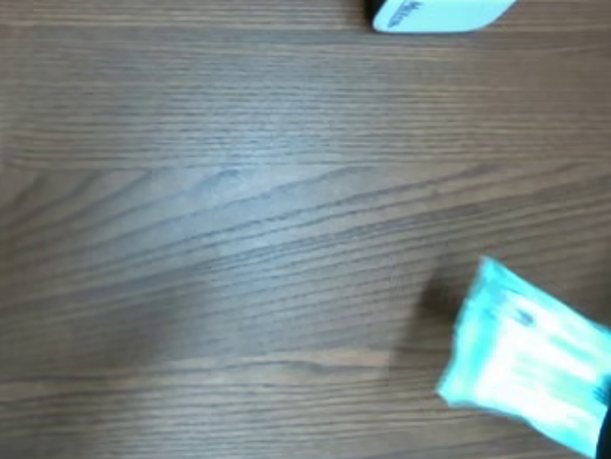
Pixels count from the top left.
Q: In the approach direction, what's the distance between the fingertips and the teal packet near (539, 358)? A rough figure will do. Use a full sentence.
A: The approach depth from the fingertips to the teal packet near (539, 358) is about 8 in.
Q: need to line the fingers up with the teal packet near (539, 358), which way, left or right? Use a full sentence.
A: From the hand's current position, the teal packet near (539, 358) is to the right.
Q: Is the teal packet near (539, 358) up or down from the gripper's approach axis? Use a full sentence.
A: For pointing at the teal packet near (539, 358), the required vertical shift in the gripper frame is down.
